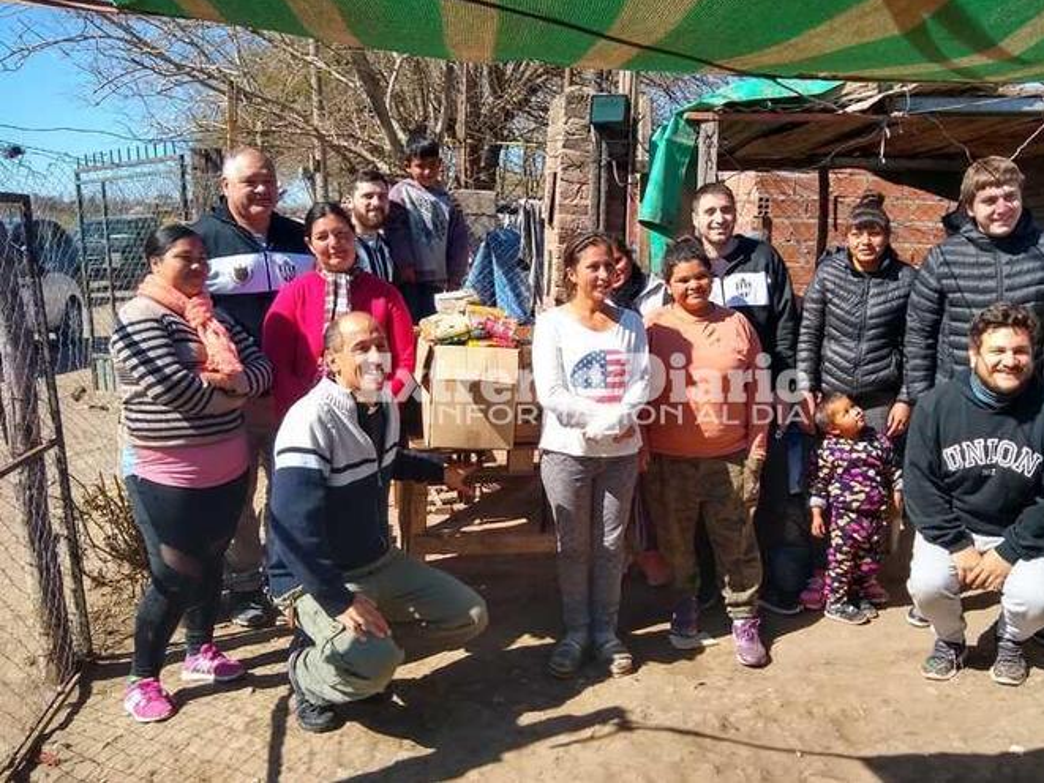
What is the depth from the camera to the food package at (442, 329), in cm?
330.3
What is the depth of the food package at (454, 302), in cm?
350.1
